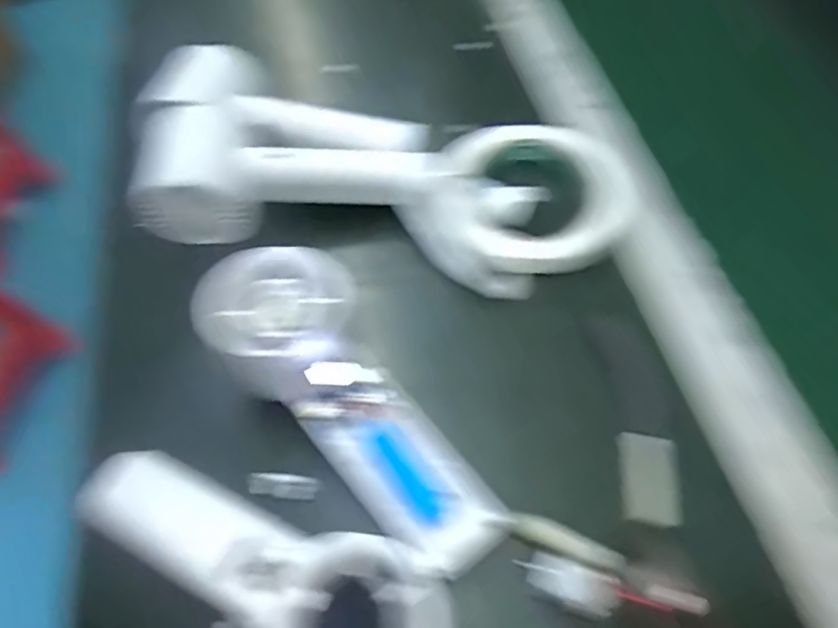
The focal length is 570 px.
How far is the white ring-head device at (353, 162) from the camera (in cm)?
32.3
